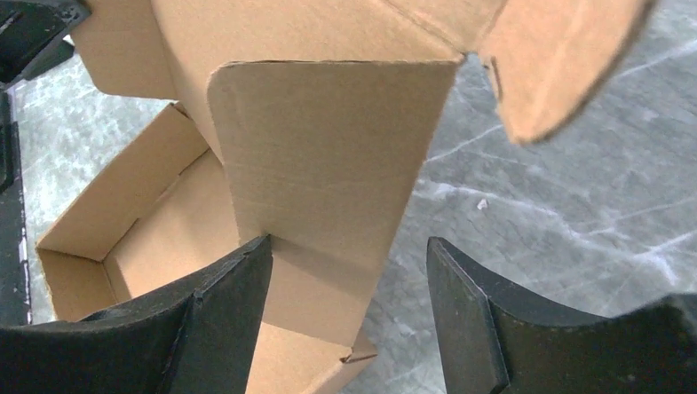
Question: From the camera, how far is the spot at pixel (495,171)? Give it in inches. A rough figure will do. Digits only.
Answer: 11

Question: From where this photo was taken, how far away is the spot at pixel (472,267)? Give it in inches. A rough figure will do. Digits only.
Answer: 4

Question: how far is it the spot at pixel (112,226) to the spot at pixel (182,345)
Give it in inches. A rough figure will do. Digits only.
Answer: 15

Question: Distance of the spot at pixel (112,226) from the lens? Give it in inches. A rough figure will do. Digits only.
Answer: 16

